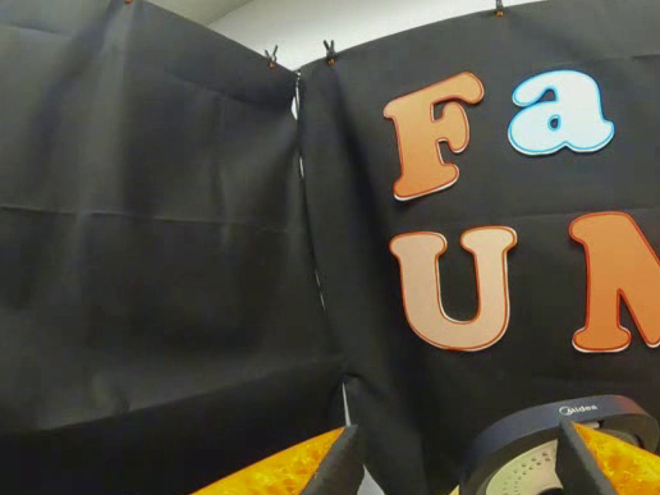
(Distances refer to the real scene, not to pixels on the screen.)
From point x=438, y=143 to point x=228, y=106 it is 53.6 cm.
Point x=228, y=106 appears at a camera distance of 96.8 cm.
Depth comparison of point x=438, y=143 and point x=635, y=418: the farther is point x=438, y=143.
The distance from the camera to point x=152, y=305 is 72.8 cm.
Given point x=509, y=430 and point x=595, y=369, the farther one from the lens is point x=595, y=369.
